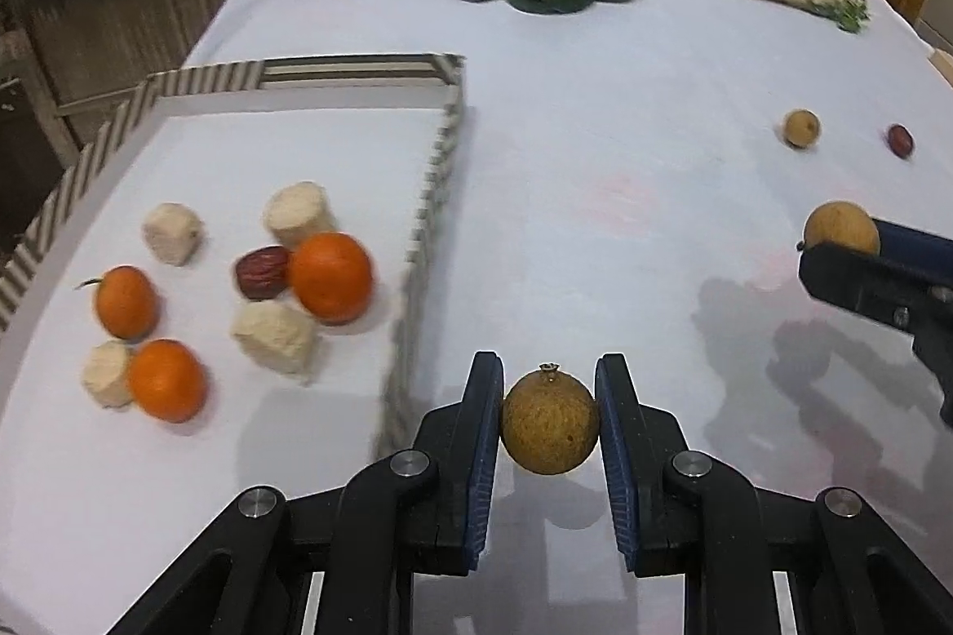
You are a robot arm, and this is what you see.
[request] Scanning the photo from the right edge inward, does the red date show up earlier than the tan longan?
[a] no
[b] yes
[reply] b
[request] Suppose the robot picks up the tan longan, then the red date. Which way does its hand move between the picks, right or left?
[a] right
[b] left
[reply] a
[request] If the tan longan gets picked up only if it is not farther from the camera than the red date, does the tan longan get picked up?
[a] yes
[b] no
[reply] a
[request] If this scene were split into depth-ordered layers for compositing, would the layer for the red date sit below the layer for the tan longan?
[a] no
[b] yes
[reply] b
